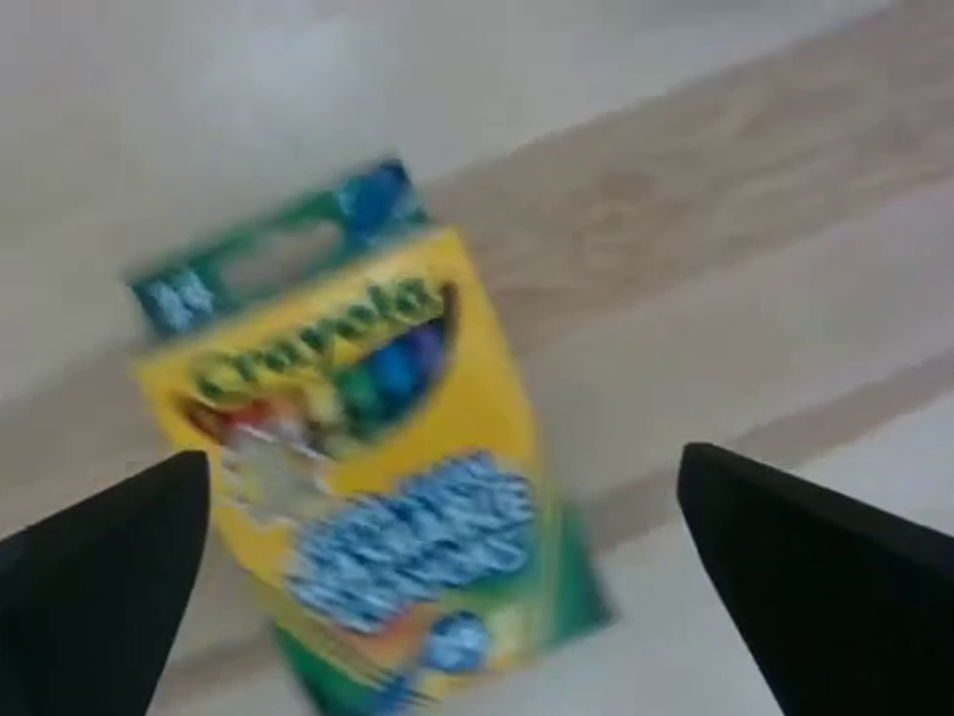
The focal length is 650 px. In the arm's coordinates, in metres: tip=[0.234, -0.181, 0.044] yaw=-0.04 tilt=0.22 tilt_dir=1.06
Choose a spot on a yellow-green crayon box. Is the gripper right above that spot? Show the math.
Yellow-green crayon box: pixel (370, 438)
Where the gripper would land: (420, 432)
Error right in the image ≈ -0.011 m
Error up in the image ≈ 0.000 m
Image right, in the arm's axes = (cos(yaw), sin(yaw)) = (cos(-0.04), sin(-0.04)) = (0.999, -0.040)
Image up, in the arm's axes = (-sin(yaw), cos(yaw)) = (0.040, 0.999)
Move = error right × image right + error up × image up = -0.011 × (0.999, -0.040) + 0.000 × (0.040, 0.999) = (-0.011, 0.000) m
Target = tip + move = (0.234, -0.181) + (-0.011, 0.000) = (0.223, -0.181) m
Length of the move = √((-0.011)² + 0.000²) = 0.011 m
Lined up (within 0.02 m)? 0.011 < 0.02, so yes
